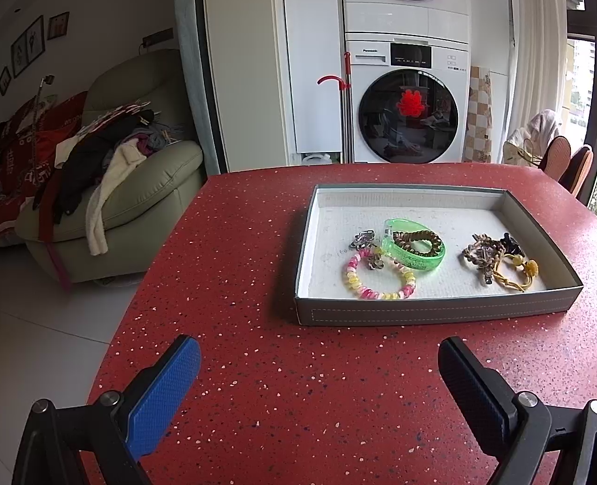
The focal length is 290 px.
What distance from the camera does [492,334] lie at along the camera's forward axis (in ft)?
0.655

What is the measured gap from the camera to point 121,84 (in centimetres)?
118.9

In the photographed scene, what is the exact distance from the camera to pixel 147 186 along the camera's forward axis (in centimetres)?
84.2

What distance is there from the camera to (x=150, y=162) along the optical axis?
0.908m

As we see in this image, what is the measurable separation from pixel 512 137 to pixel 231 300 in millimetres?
1182

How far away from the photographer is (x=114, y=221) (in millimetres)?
876

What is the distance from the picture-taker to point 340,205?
0.393 m

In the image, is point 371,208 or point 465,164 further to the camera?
point 465,164

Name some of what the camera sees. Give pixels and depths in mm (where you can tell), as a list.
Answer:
- pale green sofa [129,197]: 846 mm
- yellow cord bracelet [519,275]
- brown beaded strand [484,256]
- pink-and-yellow spiral bracelet [378,280]
- translucent green bangle [426,263]
- small silver-toned clip [363,239]: 315 mm

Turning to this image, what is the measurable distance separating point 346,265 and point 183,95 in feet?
4.382

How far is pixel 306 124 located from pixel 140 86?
0.927 metres

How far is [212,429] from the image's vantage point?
0.555 ft

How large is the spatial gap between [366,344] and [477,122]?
147.0 centimetres

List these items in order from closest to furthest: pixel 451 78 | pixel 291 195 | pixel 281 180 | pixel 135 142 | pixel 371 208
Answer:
pixel 371 208, pixel 291 195, pixel 281 180, pixel 135 142, pixel 451 78

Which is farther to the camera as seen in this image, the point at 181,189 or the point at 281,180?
the point at 181,189

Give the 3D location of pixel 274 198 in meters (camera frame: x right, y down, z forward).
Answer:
(-0.037, -0.068, 0.443)

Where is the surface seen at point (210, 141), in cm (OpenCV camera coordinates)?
(-36.9, -41.9, 110.0)

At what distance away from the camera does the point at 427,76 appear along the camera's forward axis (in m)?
1.057
